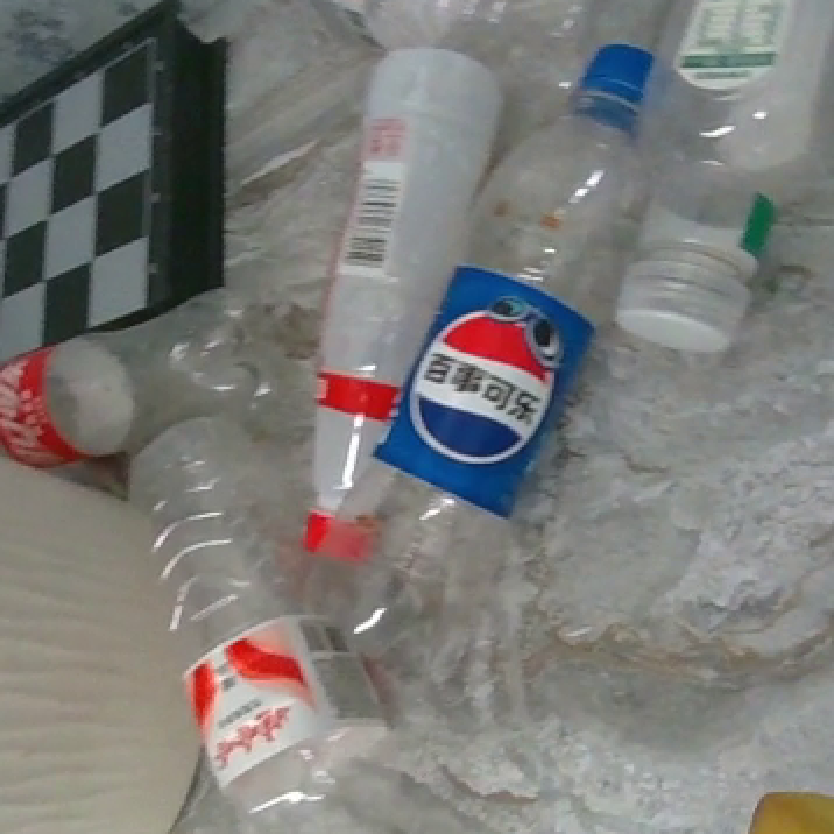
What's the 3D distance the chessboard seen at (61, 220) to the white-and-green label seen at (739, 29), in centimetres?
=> 35.7 centimetres
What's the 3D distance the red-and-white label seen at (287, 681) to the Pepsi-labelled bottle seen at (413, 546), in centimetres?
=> 8.4 centimetres
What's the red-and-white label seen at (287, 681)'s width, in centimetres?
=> 4.5 centimetres
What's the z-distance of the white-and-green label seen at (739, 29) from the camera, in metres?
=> 0.283 metres
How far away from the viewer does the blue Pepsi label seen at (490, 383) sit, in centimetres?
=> 31.8 centimetres
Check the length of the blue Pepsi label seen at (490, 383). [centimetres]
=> 7.6 centimetres
